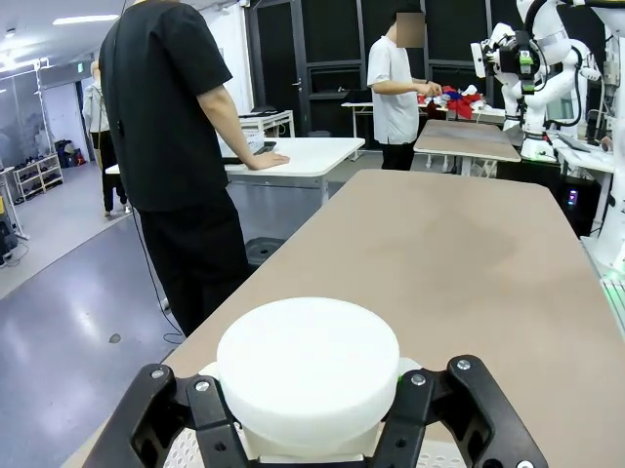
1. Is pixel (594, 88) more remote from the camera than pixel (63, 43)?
No.
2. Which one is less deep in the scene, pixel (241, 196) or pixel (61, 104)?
Pixel (241, 196).
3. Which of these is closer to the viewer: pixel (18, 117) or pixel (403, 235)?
Pixel (403, 235).
